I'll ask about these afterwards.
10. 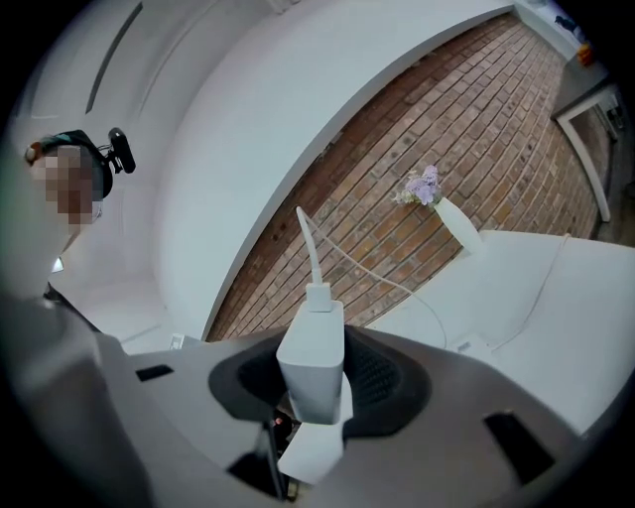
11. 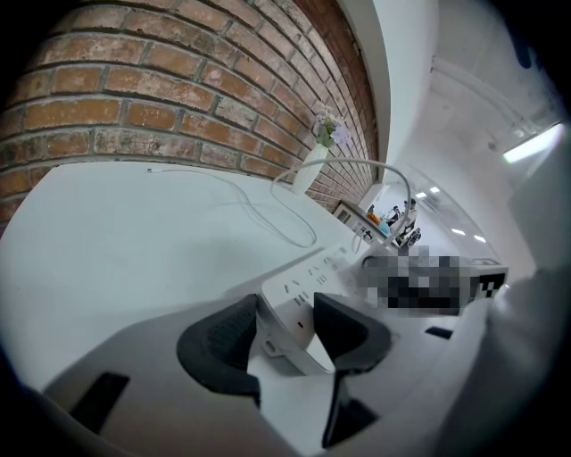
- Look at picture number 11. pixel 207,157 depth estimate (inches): 11.9
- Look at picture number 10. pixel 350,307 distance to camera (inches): 26.6
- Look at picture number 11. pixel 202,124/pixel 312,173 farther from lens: pixel 312,173
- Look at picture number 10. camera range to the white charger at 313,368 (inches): 2.6
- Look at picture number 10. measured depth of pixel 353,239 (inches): 24.7
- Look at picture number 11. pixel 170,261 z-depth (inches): 4.1
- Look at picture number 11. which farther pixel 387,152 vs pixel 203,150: pixel 387,152
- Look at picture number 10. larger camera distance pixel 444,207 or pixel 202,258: pixel 202,258
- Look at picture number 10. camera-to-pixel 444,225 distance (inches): 18.7
